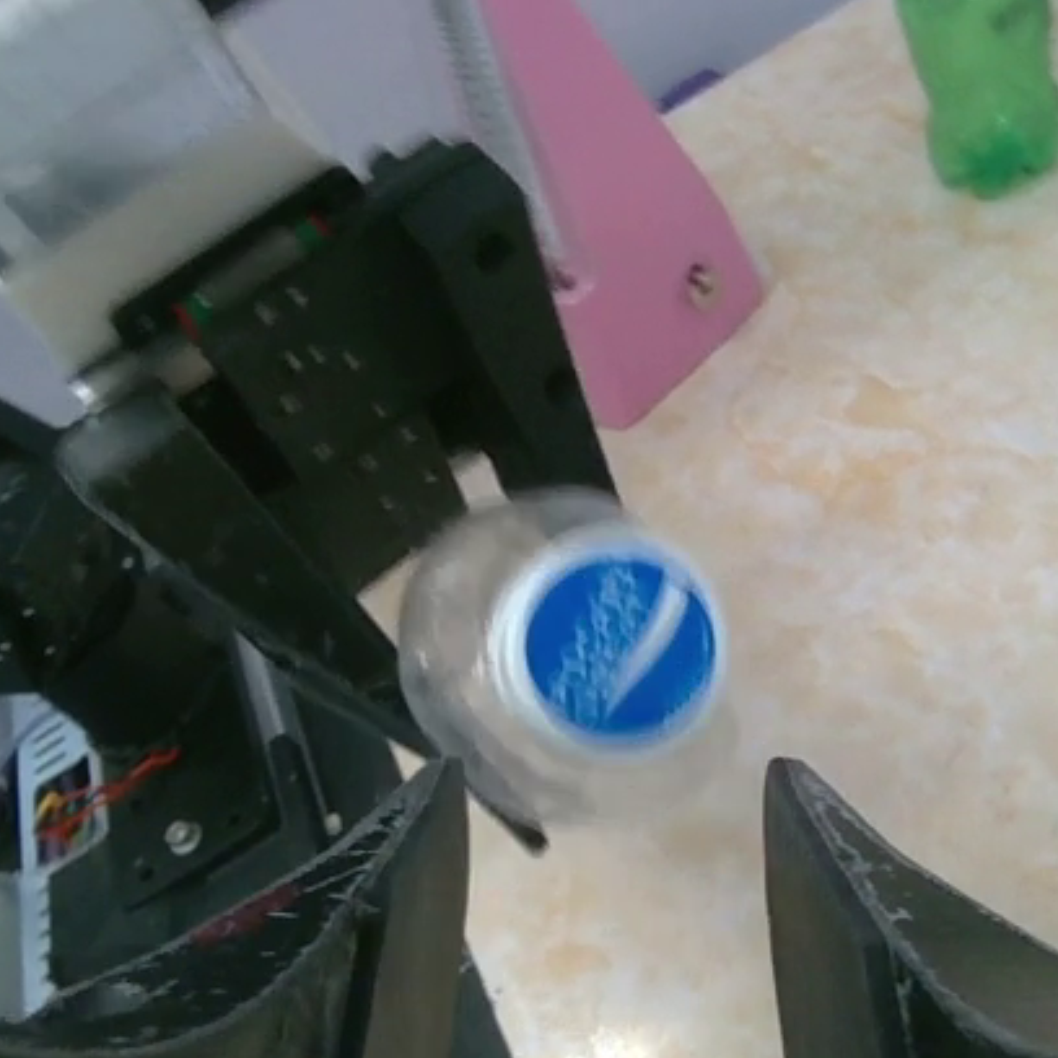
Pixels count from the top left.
Prompt: Work out how far the green bottle seen at (994, 99) is from the blue cap seen at (605, 634).
(A) 0.444 meters
(B) 0.957 meters
Response: (A)

Prompt: The blue cap — depth?
(A) 0.037 meters
(B) 0.141 meters
(C) 0.090 meters
(D) 0.058 meters
Response: (B)

Prompt: Let's figure out how wide the blue cap is.
(A) 0.029 meters
(B) 0.063 meters
(C) 0.136 meters
Response: (A)

